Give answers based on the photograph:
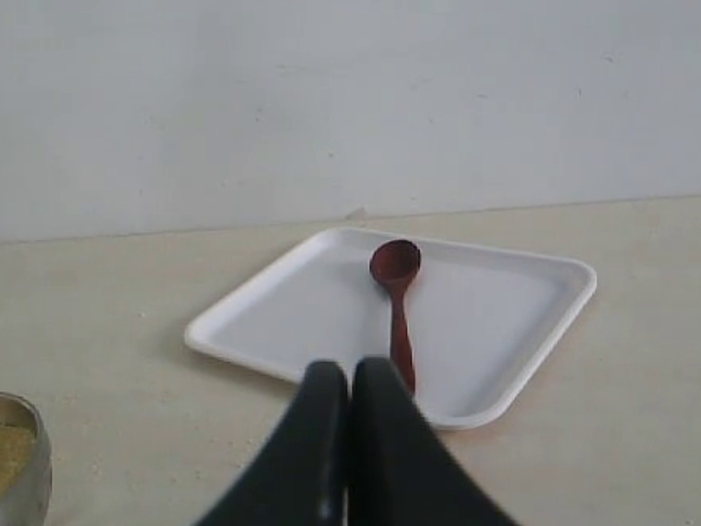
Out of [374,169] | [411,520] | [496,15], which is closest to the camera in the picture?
[411,520]

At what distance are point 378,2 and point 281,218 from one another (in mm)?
231

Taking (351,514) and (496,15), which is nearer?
(351,514)

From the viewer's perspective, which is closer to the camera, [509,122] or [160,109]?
[509,122]

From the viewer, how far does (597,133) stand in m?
0.634

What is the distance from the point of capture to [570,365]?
0.482m

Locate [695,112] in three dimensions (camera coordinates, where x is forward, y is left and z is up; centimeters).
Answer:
(60.8, -27.1, 11.8)

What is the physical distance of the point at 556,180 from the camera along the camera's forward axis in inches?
26.18

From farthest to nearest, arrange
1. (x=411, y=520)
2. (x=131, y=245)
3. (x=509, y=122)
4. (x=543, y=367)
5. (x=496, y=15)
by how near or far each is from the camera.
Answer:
(x=131, y=245) → (x=509, y=122) → (x=496, y=15) → (x=543, y=367) → (x=411, y=520)

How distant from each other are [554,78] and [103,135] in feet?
1.373

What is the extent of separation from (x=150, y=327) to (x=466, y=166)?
29.8cm

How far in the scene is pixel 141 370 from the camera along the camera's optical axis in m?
0.572

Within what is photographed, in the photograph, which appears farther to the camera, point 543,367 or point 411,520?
point 543,367

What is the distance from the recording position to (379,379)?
10.8 cm

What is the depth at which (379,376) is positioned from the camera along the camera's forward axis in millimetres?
109

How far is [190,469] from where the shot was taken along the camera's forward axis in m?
0.466

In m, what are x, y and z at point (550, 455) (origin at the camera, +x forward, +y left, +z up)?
(0.419, -0.105, -0.101)

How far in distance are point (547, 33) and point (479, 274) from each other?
196 mm

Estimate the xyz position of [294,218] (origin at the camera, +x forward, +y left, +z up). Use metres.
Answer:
(0.744, 0.054, 0.042)

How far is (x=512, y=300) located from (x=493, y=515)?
19.02 inches

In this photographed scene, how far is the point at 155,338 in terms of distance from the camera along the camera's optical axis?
607 mm

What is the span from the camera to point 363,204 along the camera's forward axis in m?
0.718

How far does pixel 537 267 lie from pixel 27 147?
50.6 centimetres
